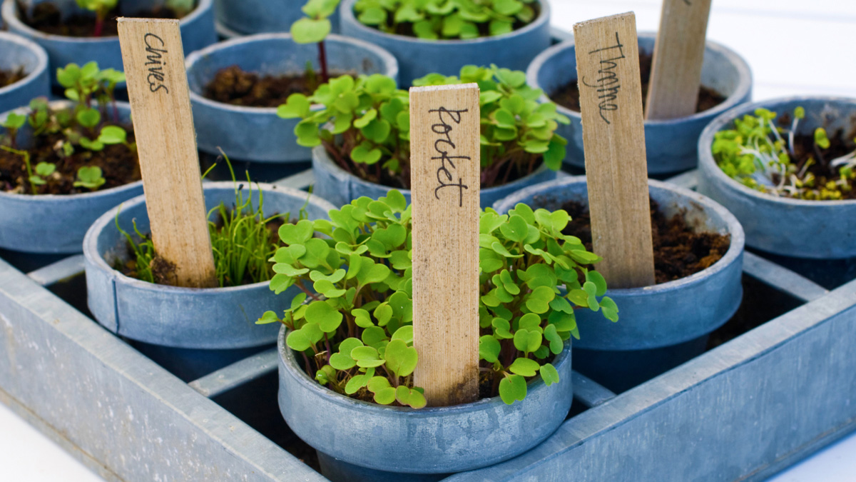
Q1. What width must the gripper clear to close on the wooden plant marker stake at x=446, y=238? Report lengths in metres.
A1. 0.016 m

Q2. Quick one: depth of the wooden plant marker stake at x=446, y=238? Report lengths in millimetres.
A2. 330 mm

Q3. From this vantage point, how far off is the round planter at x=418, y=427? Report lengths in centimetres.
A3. 34.5 cm

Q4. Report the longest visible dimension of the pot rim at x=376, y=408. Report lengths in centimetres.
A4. 7.6 cm

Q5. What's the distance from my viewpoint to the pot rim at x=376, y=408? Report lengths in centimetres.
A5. 34.4 cm

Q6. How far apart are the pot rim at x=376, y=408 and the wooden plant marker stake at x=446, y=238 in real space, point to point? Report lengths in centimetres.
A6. 4.9 cm

